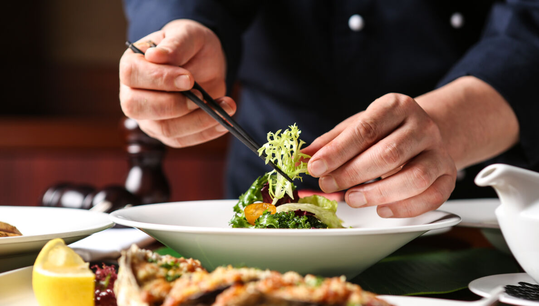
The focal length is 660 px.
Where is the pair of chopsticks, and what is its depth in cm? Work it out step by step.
Position in the image: (219, 116)
Opposite edges: (125, 42), (290, 179)
Span in pixels = √((290 − 125)² + (179 − 42)²) = 214 px
Actual span ≈ 19.5 cm
Depth = focal length × actual span ÷ span in pixels = 660 × 19.5 ÷ 214 = 60.1 cm
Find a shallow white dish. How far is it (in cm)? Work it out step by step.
Position in the image: (274, 243)
Opposite edges: (112, 219), (455, 224)
Span in pixels = √((455 − 112)² + (224 − 219)²) = 343 px
Actual span ≈ 24.8 cm
Depth = focal length × actual span ÷ span in pixels = 660 × 24.8 ÷ 343 = 47.7 cm
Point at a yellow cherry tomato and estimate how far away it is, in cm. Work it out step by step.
Position in the image: (257, 211)
Opposite edges: (245, 215), (274, 205)
Span in pixels = √((274 − 245)² + (215 − 205)²) = 31 px
Actual span ≈ 2.7 cm
Depth = focal length × actual span ÷ span in pixels = 660 × 2.7 ÷ 31 = 57.5 cm
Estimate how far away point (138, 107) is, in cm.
64.4
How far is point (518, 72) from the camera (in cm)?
74.6
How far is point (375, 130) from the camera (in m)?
0.555
